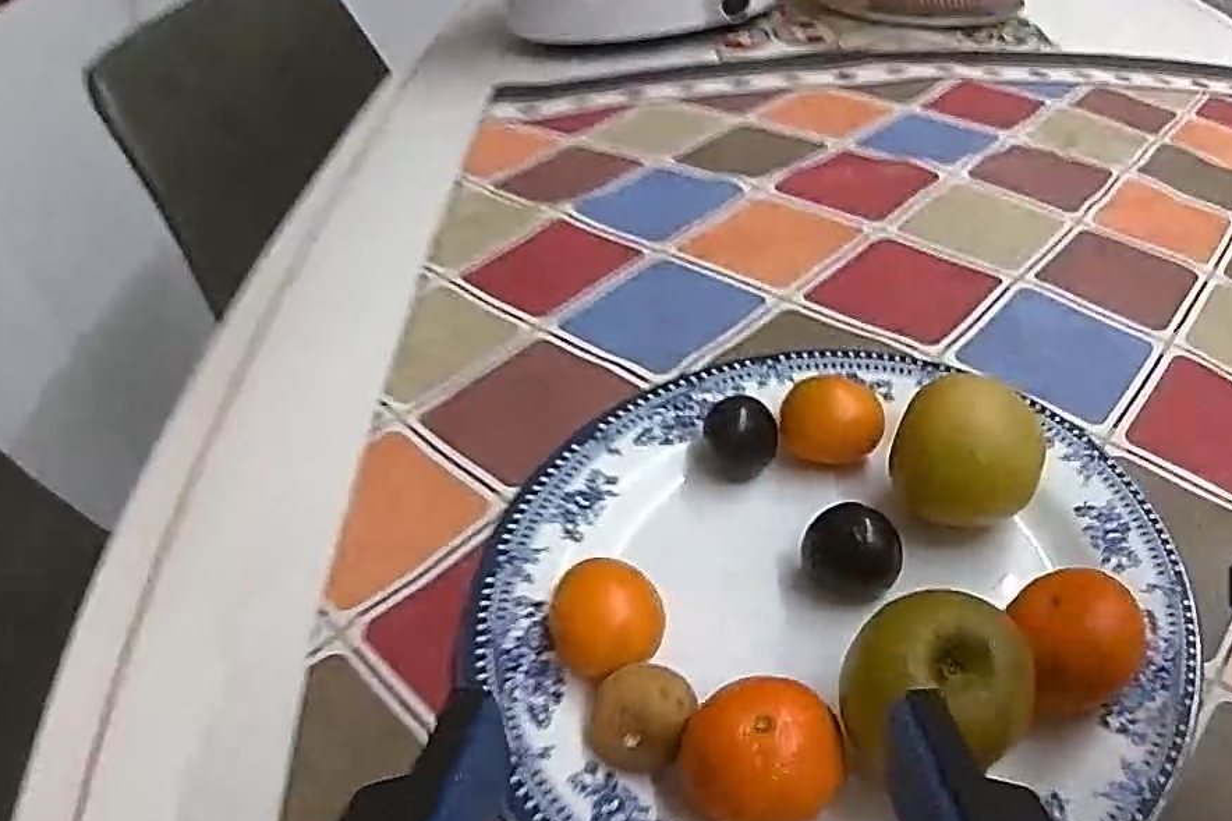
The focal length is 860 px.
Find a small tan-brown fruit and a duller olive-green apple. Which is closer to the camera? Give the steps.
Small tan-brown fruit: pixel (640, 718), depth: about 21.0 cm
Duller olive-green apple: pixel (937, 666), depth: about 19.0 cm
Depths: 19.0 < 21.0
Answer: duller olive-green apple
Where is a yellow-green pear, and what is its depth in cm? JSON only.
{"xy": [967, 450], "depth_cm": 23.8}
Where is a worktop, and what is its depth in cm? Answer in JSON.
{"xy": [261, 436], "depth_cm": 34.3}
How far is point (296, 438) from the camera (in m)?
0.34
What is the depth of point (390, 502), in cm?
30.6
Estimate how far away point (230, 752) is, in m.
0.24
